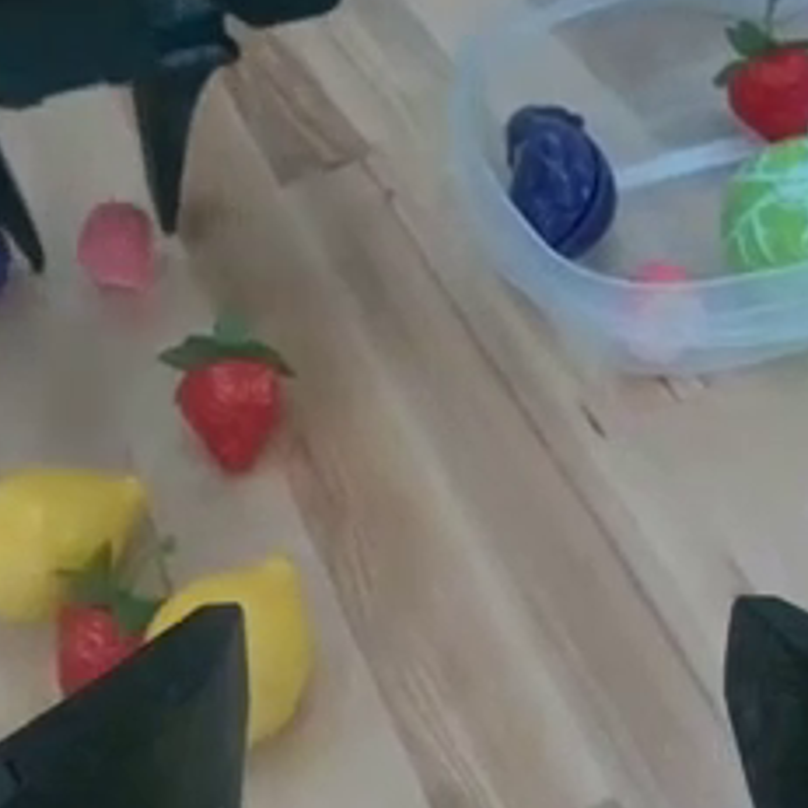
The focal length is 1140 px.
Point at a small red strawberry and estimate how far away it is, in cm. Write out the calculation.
Position in the image: (232, 369)
Edge pixels: (193, 337), (270, 437)
Size in pixels = √((270 - 193)² + (437 - 337)²) = 126 px
True size ≈ 3.9 cm
Depth = focal length × true size / size in pixels = 1140 × 3.9 / 126 = 35.3 cm
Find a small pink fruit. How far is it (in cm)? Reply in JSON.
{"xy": [117, 253], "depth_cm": 41.3}
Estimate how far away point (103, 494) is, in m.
0.333
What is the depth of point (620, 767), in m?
0.290
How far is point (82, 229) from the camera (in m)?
0.449
